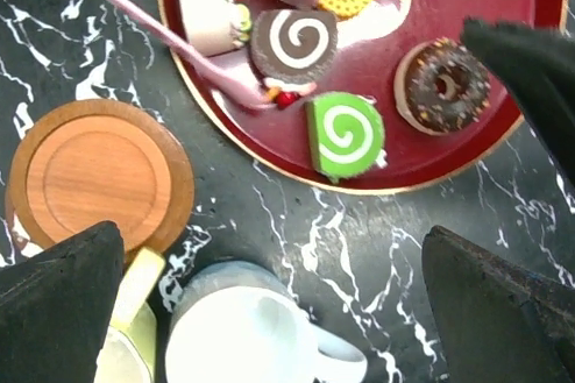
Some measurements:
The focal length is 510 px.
To help a person at the camera spot the white mug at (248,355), should I tell them it's left or right of the green cookie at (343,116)?
1: left
2: right
1
Approaching the green cookie to sweep it over to the white mug: come at it from the left or right, in camera terms?
1: left
2: right
2
